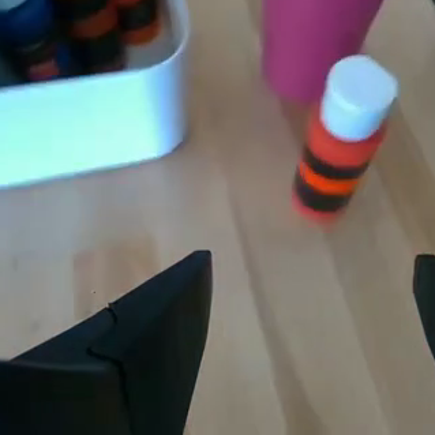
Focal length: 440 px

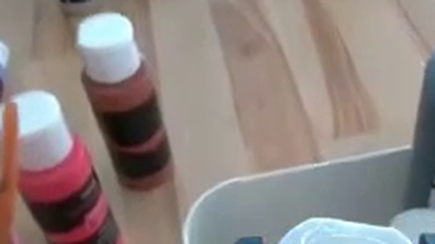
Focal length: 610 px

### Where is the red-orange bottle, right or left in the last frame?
left

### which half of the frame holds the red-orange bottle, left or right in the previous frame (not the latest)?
right

